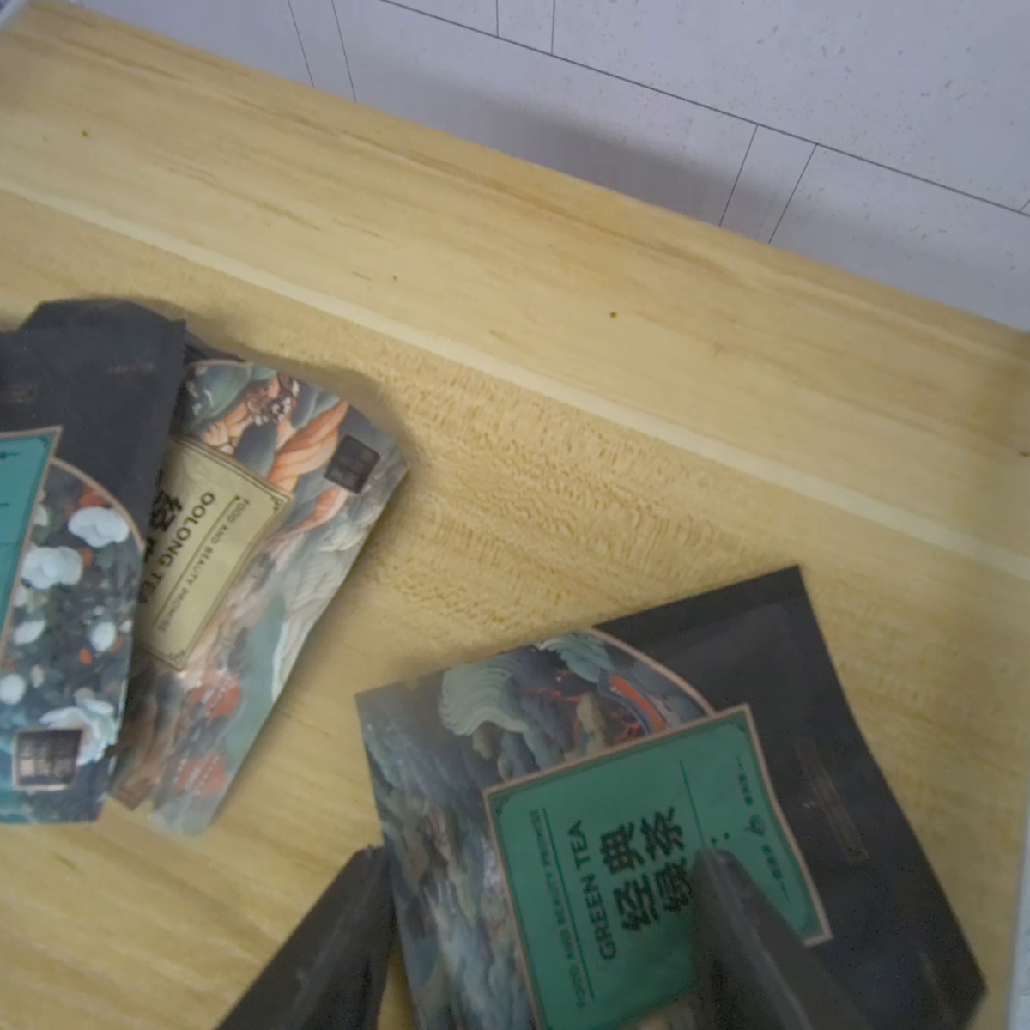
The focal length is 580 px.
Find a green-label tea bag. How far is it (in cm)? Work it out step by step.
Location: (633, 802)
Endpoints: (400, 933), (890, 792)
Span in the image = √((890 - 400)² + (933 - 792)²) = 510 px
True span ≈ 8.8 cm
Distance from the camera = focal length · true span / span in the image = 580 · 8.8 / 510 = 10.0 cm
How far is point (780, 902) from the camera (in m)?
0.095
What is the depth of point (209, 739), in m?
0.100
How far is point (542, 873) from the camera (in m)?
0.092
